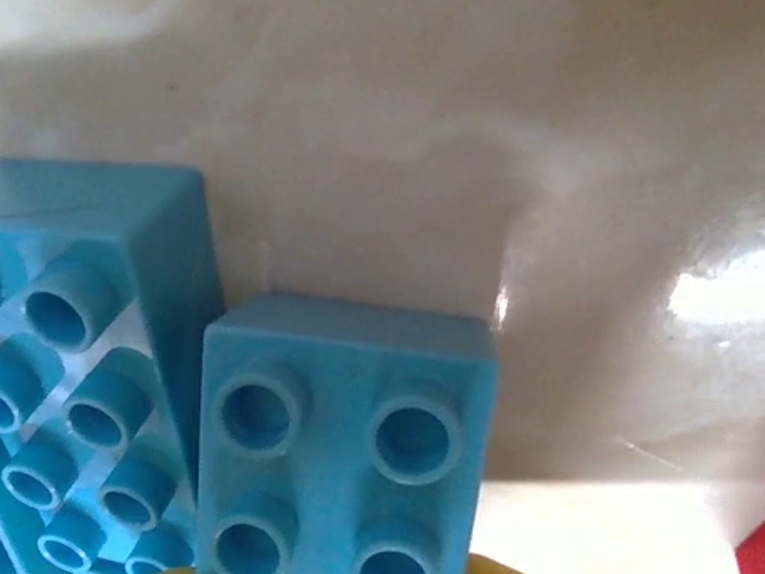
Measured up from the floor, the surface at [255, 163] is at 0 millimetres.
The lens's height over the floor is 71 millimetres.
